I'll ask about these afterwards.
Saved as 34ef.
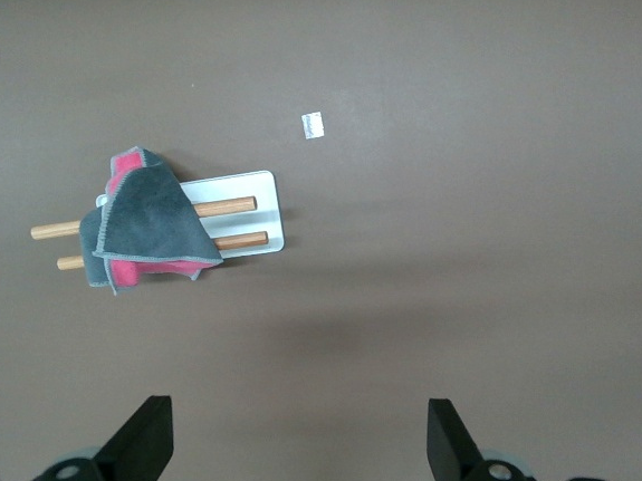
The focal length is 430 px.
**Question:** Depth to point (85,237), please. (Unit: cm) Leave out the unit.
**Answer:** 44.3

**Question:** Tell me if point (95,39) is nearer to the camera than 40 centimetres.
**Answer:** No.

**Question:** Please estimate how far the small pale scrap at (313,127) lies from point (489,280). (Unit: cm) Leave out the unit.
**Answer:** 30.1

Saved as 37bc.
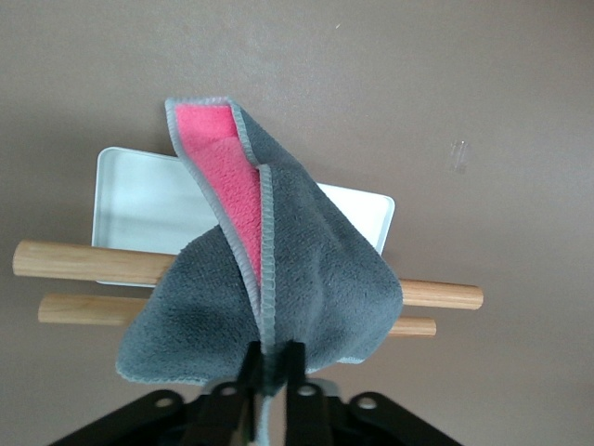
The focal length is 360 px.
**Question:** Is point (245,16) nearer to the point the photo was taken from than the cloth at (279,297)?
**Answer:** No.

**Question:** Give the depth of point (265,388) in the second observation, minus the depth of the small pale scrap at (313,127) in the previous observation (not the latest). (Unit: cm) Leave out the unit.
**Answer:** -40.5

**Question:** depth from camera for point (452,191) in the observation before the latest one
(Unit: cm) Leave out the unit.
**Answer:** 54.6

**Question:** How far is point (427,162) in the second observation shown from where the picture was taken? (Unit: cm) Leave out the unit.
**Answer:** 32.8

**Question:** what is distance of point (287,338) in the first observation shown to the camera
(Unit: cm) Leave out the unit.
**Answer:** 58.7

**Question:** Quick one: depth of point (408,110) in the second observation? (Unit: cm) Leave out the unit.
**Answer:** 30.8

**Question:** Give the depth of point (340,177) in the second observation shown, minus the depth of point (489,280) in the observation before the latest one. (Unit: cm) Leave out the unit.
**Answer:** -24.9

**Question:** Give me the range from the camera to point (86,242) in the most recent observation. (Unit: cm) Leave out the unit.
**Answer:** 26.8

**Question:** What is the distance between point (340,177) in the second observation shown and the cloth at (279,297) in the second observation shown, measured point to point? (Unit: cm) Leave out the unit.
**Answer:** 17.9

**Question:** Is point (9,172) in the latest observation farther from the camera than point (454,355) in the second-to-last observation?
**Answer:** No.

